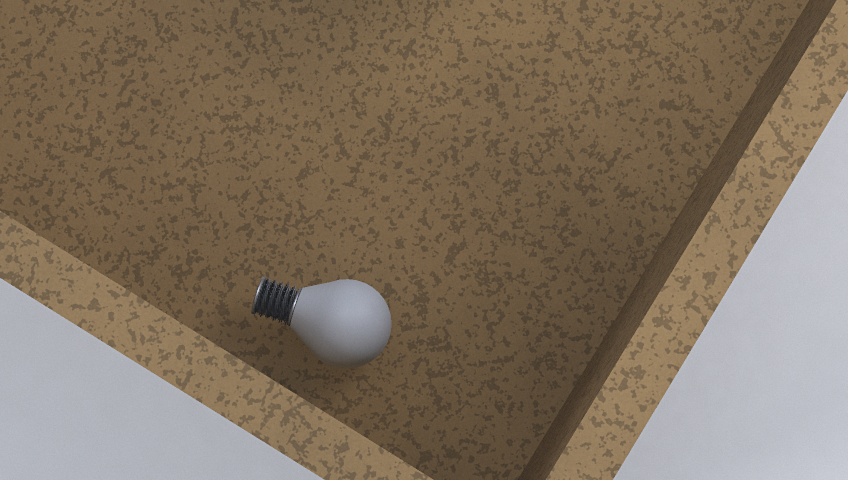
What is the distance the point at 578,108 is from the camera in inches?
24.64

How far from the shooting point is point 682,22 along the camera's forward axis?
24.75 inches

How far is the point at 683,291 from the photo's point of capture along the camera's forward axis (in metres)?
0.503

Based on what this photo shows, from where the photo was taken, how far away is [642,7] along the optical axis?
2.064ft

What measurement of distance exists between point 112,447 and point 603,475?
179 millimetres

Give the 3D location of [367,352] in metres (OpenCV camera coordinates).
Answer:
(-0.016, 0.032, 0.598)

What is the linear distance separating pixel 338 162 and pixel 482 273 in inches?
2.11

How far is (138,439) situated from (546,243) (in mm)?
132

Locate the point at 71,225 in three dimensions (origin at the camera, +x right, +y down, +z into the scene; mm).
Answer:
(-103, -4, 621)

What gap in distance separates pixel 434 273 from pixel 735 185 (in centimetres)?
13.7

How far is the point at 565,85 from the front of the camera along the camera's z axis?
626 mm

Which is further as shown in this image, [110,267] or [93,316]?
[110,267]

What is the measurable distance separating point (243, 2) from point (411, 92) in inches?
2.23

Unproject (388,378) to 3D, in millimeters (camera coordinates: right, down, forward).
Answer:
(-10, 40, 617)

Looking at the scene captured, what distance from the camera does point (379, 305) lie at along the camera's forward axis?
599mm

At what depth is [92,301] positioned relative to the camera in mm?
502

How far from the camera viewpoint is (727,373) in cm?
62.1

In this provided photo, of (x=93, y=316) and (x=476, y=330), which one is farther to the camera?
(x=476, y=330)

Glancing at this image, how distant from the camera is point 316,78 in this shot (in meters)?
0.626

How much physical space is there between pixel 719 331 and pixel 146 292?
0.552 feet
